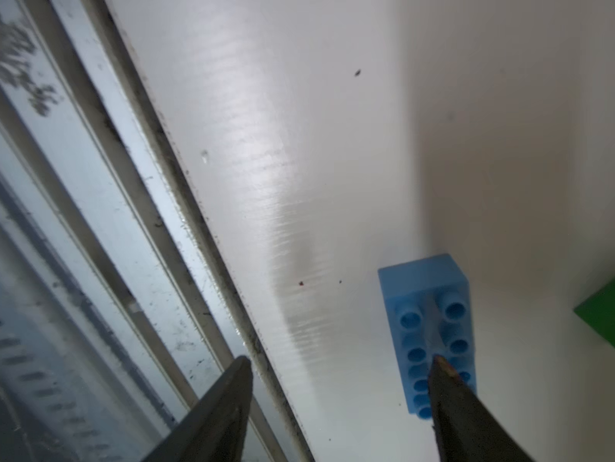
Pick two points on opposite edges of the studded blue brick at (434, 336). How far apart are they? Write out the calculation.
True size ≈ 3.1 cm
Edge pixels: (394, 345), (472, 328)
Apparent size = √((472 - 394)² + (345 - 328)²) = 80 px
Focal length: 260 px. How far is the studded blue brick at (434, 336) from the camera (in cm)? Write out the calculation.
Distance = focal length · true size / apparent size = 260 · 3.1 / 80 = 10.1 cm
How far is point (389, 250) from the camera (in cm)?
10.9
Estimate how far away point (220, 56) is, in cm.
8.1
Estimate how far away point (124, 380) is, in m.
0.129
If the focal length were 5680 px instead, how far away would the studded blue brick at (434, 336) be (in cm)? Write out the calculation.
Distance = focal length · true size / apparent size = 5680 · 3.1 / 80 = 220.1 cm
